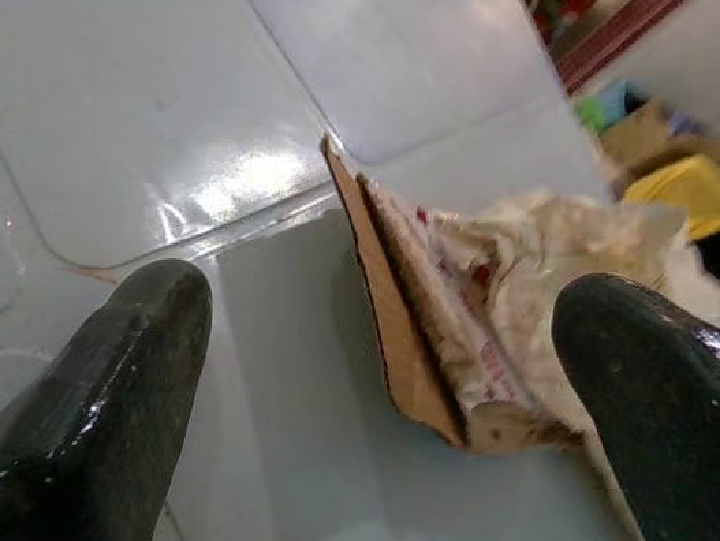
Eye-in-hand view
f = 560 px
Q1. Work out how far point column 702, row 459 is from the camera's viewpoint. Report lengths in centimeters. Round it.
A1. Roughly 7 centimeters.

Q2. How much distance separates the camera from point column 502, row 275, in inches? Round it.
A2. Estimated at 7 inches.

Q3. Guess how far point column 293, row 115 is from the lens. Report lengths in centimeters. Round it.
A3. Around 17 centimeters.

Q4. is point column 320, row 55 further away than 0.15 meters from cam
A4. yes

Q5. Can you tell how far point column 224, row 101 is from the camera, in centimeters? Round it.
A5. About 15 centimeters.

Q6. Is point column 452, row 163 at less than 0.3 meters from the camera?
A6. yes

